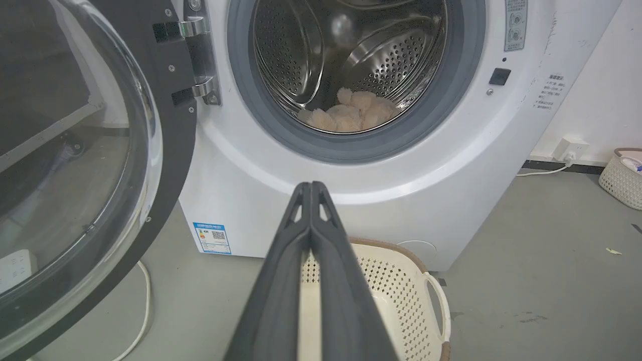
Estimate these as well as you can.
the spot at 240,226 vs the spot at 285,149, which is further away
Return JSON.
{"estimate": "spot at 240,226"}
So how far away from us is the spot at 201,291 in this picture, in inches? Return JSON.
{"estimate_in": 21.7}
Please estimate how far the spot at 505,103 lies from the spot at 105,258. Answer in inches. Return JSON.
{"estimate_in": 20.2}
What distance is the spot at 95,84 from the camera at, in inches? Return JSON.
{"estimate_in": 8.1}
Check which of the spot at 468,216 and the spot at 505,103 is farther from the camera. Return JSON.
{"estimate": "spot at 468,216"}
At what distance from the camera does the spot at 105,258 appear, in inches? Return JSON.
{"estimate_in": 8.2}
